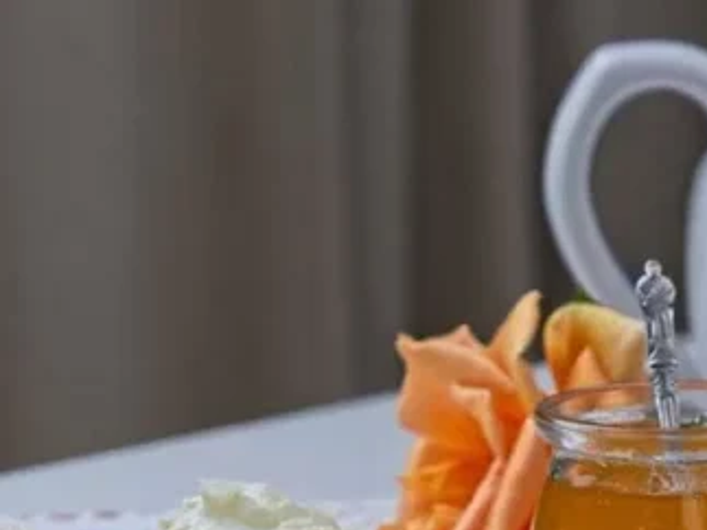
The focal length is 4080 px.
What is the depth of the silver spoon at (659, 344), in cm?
92.8
